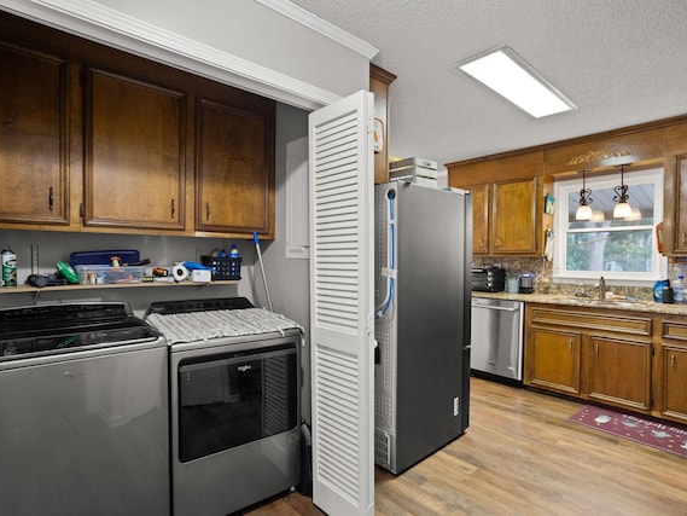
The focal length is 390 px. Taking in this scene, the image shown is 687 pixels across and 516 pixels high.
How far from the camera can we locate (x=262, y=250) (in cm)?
267

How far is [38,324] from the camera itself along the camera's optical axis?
1828mm

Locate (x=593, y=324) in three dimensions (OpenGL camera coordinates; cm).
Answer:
(213, -57, -337)

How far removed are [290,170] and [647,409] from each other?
3272mm

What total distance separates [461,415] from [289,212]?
1.85 metres

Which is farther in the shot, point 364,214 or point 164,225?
point 164,225

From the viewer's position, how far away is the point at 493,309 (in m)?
3.92

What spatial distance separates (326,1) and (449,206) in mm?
1385

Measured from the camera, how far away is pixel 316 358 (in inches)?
80.1

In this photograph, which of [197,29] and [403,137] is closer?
[197,29]

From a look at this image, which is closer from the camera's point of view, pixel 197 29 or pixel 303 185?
pixel 197 29

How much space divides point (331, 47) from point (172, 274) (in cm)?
153

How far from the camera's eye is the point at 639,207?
12.5ft

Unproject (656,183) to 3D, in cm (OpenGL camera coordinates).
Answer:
(291, 70, -370)

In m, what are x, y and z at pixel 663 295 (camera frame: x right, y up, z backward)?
(2.75, -0.32, -3.41)

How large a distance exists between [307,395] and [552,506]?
1391 mm

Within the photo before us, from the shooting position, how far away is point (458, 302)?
2.71 meters

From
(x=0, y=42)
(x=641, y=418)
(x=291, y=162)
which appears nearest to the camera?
(x=0, y=42)

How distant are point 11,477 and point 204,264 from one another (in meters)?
1.35

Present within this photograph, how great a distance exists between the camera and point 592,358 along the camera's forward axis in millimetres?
3384

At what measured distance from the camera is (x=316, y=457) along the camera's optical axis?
6.65 feet

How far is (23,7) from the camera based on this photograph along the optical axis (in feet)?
3.88

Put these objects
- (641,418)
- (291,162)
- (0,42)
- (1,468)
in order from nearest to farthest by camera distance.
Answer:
(1,468) < (0,42) < (291,162) < (641,418)
